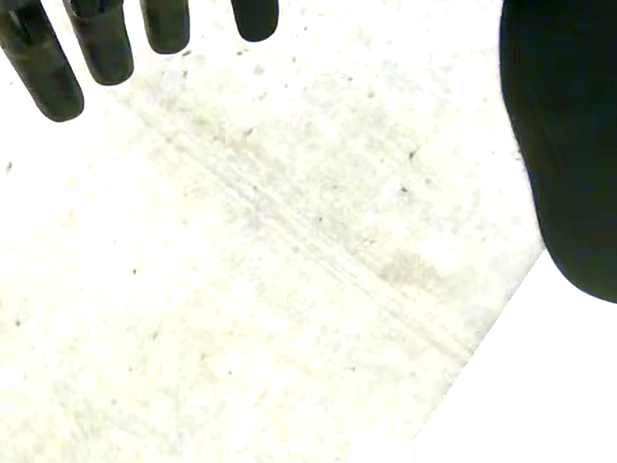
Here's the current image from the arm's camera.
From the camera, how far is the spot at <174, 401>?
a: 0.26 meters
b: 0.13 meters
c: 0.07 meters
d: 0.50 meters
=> d
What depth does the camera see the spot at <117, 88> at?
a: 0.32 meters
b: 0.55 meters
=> b
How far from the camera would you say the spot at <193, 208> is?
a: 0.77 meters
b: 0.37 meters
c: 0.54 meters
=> c
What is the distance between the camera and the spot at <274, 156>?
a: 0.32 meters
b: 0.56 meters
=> b
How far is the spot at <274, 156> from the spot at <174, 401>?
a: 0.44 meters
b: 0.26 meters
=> b
